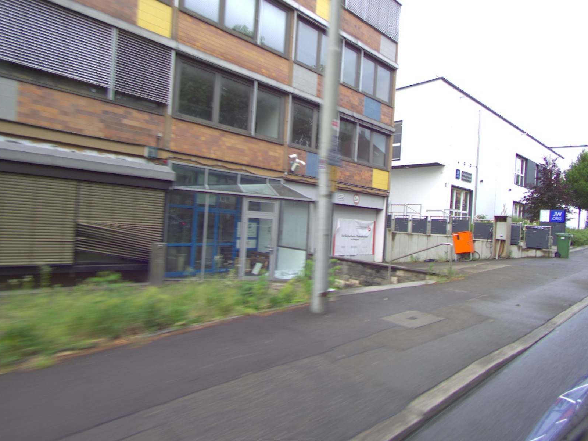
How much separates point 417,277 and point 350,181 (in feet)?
26.2

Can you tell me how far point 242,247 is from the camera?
47.9ft

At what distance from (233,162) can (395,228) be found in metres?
10.2

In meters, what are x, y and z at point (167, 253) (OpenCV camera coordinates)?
(-3.95, 0.98, 11.25)

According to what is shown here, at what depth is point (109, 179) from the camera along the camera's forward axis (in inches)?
375

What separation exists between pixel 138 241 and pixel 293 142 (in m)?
11.8

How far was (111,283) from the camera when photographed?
10.2 metres

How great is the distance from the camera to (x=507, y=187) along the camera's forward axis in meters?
31.3

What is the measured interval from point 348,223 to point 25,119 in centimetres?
1358

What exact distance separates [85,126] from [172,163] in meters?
2.68

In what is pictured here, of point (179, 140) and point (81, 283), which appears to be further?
point (179, 140)

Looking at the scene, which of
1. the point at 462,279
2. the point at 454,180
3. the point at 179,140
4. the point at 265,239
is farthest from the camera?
the point at 454,180

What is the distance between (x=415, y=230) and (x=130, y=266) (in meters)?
13.7

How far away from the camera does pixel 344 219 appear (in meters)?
18.1

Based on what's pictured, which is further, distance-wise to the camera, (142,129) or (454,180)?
(454,180)

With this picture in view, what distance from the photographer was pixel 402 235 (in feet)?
62.5

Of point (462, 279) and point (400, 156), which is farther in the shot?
point (400, 156)

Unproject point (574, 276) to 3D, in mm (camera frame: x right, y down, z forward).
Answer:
(7089, 1373, 9562)

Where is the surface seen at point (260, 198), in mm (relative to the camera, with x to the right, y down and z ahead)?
(-1143, -718, 12328)

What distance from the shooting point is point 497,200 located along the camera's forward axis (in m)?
29.9

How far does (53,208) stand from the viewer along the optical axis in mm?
8738

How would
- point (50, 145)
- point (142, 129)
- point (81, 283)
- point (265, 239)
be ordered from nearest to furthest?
point (50, 145) < point (81, 283) < point (142, 129) < point (265, 239)

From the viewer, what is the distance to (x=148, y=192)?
33.9ft
